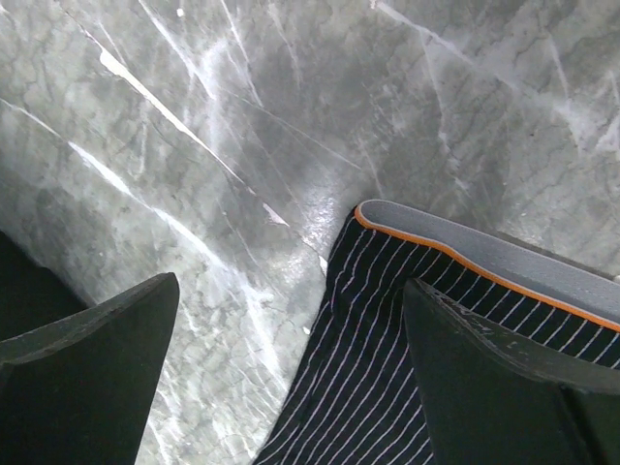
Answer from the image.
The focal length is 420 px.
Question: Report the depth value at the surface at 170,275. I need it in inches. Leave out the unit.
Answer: 5.6

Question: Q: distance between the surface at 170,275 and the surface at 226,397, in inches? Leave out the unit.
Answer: 3.4

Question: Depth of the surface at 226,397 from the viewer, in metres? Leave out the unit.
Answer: 0.200

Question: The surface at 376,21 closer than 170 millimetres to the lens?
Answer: Yes

